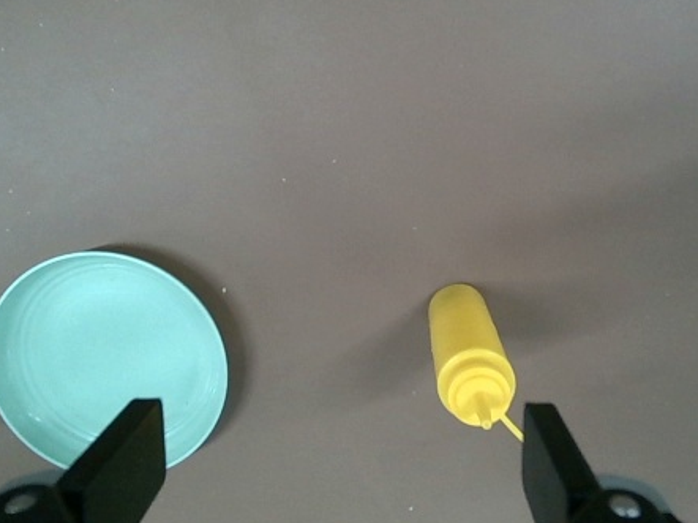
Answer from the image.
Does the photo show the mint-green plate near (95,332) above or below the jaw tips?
Above.
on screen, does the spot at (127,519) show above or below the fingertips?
Below.
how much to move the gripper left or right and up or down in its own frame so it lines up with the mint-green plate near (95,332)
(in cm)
Left by 23.1 centimeters, down by 9.5 centimeters.
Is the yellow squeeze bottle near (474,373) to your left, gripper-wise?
No.
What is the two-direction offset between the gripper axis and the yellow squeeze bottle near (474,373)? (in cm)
Right by 6.3 centimeters, down by 6.8 centimeters.
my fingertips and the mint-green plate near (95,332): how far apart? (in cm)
Approximately 41.9 centimeters.
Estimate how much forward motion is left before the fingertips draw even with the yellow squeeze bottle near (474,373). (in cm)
Approximately 18.8 centimeters.
